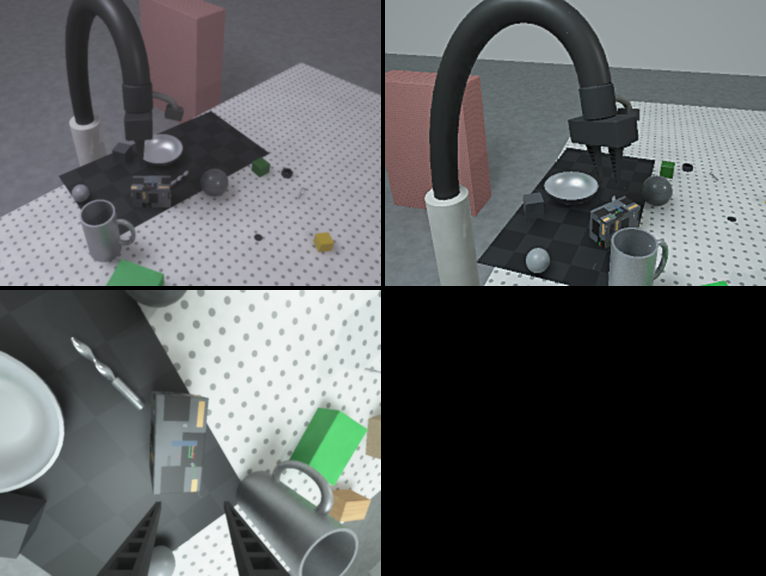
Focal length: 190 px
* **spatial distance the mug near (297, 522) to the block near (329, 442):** 12.7cm
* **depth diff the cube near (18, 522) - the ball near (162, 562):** -5.7cm
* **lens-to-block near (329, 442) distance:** 24.7cm
